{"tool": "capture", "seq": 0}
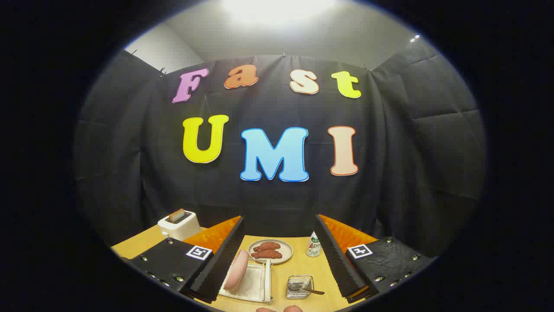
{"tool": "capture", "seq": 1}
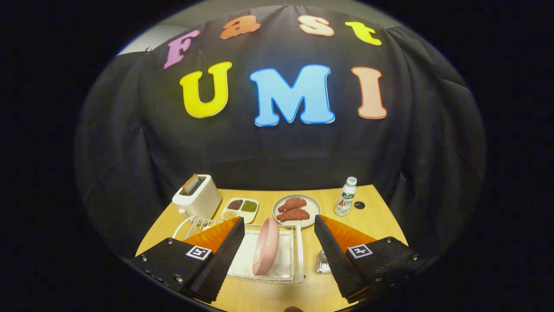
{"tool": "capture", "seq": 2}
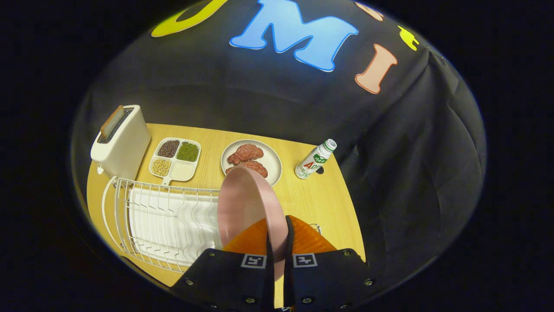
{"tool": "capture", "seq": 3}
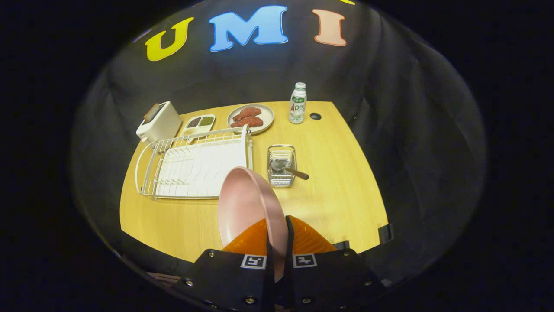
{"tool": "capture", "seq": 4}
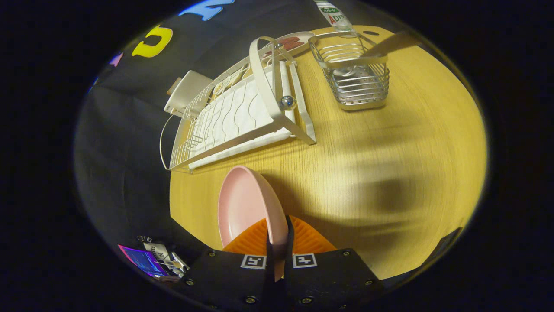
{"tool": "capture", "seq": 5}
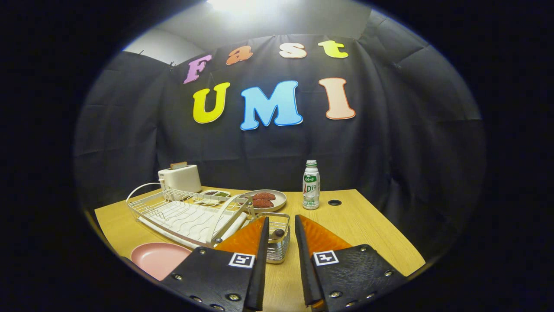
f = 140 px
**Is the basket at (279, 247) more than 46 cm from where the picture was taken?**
no

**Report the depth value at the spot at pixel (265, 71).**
The camera is separated from the spot at pixel (265, 71) by 66.2 cm.

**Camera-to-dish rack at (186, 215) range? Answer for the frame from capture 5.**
The distance from the camera to the dish rack at (186, 215) is 37.6 cm.

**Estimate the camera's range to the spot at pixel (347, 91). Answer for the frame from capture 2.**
In camera coordinates, the spot at pixel (347, 91) has a depth of 43.3 cm.

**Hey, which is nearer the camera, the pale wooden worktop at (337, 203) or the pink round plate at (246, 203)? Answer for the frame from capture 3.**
Between the pale wooden worktop at (337, 203) and the pink round plate at (246, 203), the one more in the foreground is the pink round plate.

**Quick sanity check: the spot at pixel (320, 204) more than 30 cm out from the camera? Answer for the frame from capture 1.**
yes

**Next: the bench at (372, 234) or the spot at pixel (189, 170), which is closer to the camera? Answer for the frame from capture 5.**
Depth-wise, of the bench at (372, 234) and the spot at pixel (189, 170), the nearer is the bench at (372, 234).

